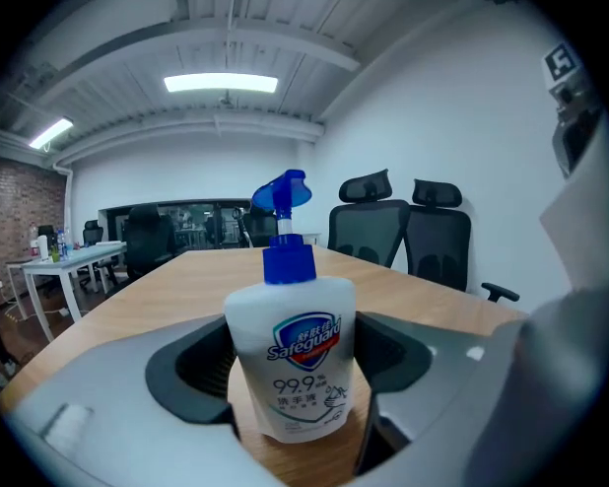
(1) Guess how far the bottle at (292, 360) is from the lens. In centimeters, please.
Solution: Roughly 6 cm from the viewpoint.
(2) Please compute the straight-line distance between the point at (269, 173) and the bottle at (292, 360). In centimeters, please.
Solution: Approximately 252 cm.
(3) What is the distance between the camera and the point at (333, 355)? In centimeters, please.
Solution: The camera is 6 cm from the point at (333, 355).
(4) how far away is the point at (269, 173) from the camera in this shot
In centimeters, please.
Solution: The point at (269, 173) sits about 222 cm away.
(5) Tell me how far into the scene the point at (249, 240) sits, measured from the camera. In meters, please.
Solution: Around 1.34 m.
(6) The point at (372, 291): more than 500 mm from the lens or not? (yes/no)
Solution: No
